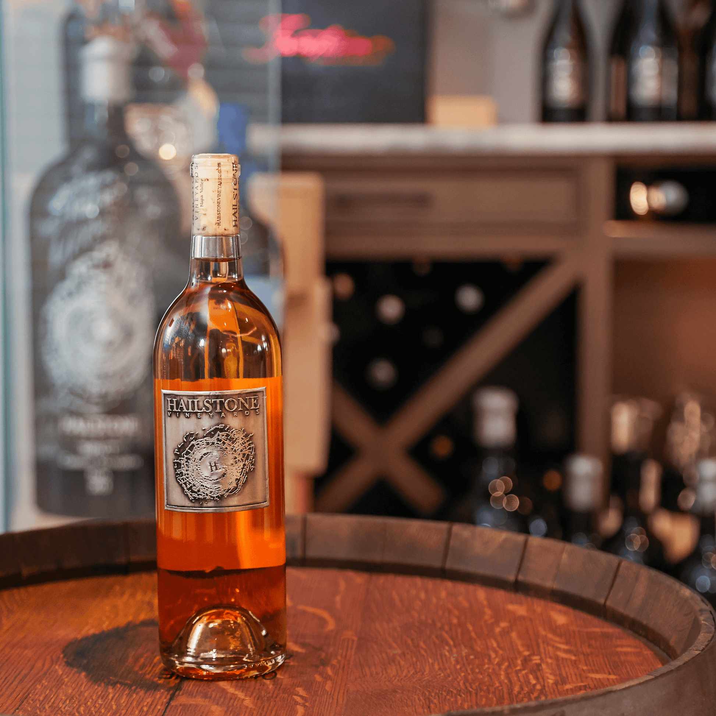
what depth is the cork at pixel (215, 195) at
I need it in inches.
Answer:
28.6 in
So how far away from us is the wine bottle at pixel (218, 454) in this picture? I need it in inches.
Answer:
28.6 in
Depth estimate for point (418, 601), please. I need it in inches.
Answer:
31.3 in
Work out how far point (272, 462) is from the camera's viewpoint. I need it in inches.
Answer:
29.1 in
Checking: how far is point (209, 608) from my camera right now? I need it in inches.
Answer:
28.9 in
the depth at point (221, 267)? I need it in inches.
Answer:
29.2 in
